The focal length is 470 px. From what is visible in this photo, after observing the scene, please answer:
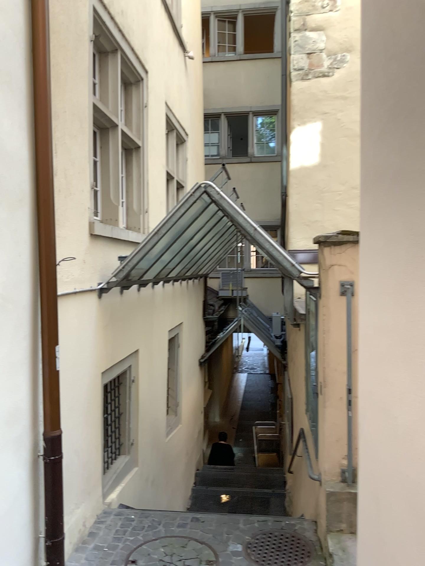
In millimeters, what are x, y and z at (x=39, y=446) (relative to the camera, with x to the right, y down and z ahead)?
(-993, 946, 2693)

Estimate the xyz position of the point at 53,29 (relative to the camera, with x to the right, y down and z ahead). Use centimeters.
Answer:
(-100, -158, 295)

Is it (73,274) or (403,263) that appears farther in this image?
(73,274)

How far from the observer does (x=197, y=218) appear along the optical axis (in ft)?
14.4

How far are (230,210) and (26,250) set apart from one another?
1.73m

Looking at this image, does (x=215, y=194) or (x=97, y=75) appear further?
(x=97, y=75)

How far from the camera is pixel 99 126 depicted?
164 inches

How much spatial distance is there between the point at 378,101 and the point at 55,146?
216 cm

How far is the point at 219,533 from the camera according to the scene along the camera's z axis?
12.1ft

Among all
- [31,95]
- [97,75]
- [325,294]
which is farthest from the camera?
[97,75]

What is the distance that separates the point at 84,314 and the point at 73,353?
35cm

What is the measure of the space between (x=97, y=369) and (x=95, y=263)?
34.9 inches

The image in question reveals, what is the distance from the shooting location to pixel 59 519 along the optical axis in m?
2.94

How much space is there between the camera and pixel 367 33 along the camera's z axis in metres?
1.84

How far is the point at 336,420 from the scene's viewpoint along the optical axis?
3434 mm

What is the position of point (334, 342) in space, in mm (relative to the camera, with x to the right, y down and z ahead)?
(869, 442, 3385)

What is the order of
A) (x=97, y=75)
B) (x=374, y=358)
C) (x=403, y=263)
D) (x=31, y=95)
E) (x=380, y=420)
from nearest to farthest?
1. (x=403, y=263)
2. (x=380, y=420)
3. (x=374, y=358)
4. (x=31, y=95)
5. (x=97, y=75)

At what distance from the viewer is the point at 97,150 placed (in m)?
4.06

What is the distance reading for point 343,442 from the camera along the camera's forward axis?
3.42 metres

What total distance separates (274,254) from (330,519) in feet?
6.76

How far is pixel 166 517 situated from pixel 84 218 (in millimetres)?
2542

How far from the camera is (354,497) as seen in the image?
3.19m

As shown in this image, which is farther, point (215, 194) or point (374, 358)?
point (215, 194)
